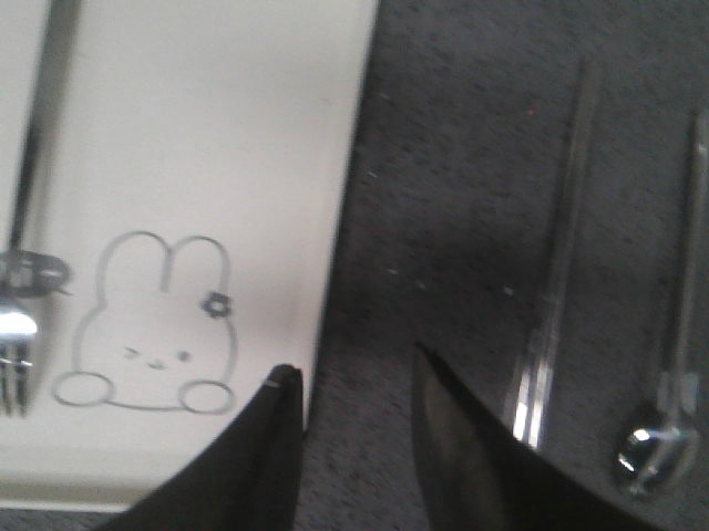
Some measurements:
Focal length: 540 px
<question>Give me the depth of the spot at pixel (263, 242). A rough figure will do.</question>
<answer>About 22 cm.</answer>
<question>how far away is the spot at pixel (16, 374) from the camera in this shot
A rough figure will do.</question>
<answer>About 21 cm.</answer>
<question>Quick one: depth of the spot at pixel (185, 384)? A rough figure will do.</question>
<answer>About 22 cm.</answer>
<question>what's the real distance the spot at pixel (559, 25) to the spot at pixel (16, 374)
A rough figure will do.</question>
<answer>About 26 cm.</answer>
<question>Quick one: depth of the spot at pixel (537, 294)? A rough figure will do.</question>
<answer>About 24 cm.</answer>
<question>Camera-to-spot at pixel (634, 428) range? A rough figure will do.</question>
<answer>About 25 cm.</answer>
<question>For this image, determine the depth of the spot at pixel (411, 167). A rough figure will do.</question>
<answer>About 23 cm.</answer>
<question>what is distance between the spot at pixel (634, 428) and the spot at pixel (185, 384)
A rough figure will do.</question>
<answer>About 20 cm.</answer>
